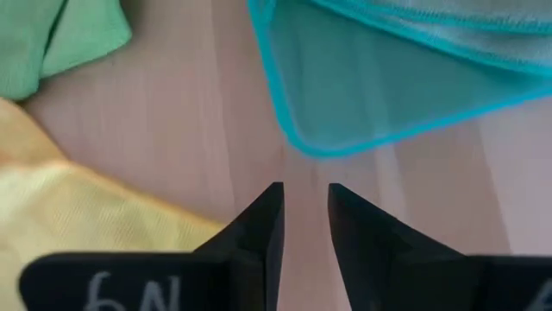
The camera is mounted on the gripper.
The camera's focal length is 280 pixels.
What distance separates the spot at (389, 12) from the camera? 173 mm
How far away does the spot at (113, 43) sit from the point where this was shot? 171 mm
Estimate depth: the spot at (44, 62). 170 mm
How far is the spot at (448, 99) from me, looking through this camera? 165 mm
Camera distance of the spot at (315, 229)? 159 mm
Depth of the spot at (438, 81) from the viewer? 167 mm
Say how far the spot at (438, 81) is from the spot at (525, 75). 50 mm
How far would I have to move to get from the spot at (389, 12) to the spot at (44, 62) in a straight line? 215 mm
